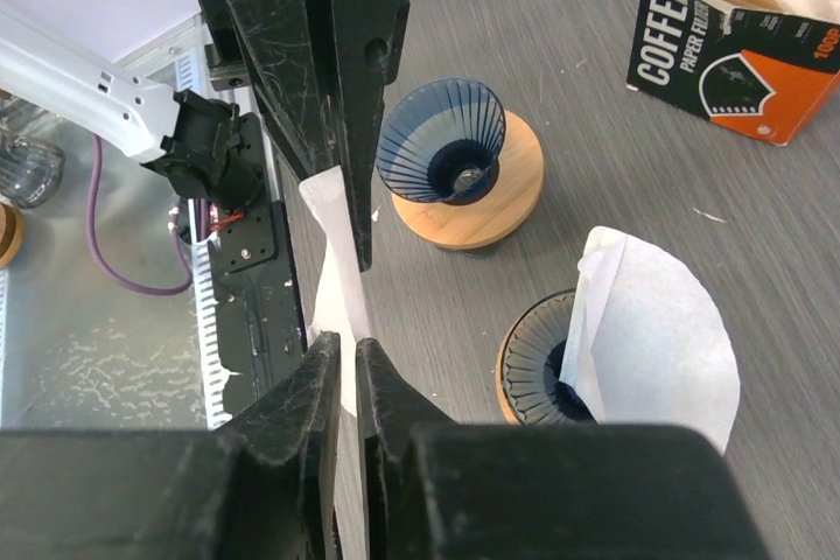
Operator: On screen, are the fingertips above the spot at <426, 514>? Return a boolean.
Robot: True.
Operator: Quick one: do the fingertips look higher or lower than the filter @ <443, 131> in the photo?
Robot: Lower.
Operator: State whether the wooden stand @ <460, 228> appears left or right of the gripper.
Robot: Right.
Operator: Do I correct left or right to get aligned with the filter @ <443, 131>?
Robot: Right.
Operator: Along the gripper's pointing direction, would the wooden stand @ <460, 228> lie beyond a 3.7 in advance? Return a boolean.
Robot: True
